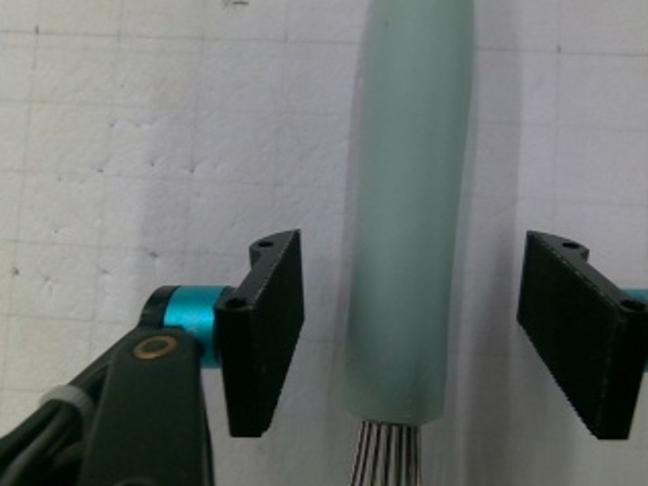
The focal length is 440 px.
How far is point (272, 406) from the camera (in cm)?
7.7
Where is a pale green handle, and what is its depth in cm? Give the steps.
Pixel: (416, 82)
Opposite edges: (358, 205), (457, 213)
Span in pixels = √((457 − 358)² + (213 − 205)²) = 99 px
Actual span ≈ 2.2 cm
Depth = focal length × actual span ÷ span in pixels = 440 × 2.2 ÷ 99 = 9.8 cm
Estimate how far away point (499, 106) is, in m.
0.115
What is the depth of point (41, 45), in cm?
12.2
